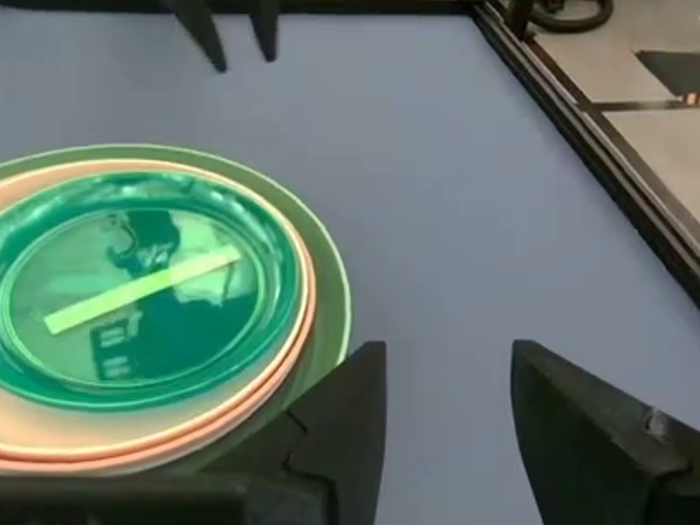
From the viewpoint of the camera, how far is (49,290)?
0.278m

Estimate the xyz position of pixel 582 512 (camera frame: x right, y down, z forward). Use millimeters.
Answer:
(32, 34, 73)

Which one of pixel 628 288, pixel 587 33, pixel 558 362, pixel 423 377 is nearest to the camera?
pixel 558 362

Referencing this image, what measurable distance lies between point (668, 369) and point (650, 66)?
8.939 feet

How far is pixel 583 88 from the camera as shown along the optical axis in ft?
7.732

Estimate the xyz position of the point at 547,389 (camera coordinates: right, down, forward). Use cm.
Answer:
(3.0, 2.0, 8.3)

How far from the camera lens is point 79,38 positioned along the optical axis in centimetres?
54.9

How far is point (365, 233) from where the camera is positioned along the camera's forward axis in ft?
1.274

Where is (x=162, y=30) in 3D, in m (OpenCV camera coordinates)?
(-0.186, -0.232, 0.575)

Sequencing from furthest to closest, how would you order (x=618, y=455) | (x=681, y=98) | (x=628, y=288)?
(x=681, y=98) > (x=628, y=288) > (x=618, y=455)

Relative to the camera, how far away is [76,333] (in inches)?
10.38

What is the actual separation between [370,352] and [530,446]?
0.104 feet

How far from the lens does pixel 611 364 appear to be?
32.5cm

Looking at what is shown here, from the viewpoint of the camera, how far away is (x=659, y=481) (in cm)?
5.6

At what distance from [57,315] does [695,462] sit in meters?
0.271

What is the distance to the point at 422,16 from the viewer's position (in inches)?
25.67

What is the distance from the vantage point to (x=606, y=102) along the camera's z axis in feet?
7.512

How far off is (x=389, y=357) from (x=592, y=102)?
231.7cm

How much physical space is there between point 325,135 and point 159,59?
0.621ft

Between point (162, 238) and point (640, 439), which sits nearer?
point (640, 439)

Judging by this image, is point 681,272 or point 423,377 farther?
point 681,272

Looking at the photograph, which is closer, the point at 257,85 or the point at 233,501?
the point at 233,501

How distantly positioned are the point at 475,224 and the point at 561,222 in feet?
0.226
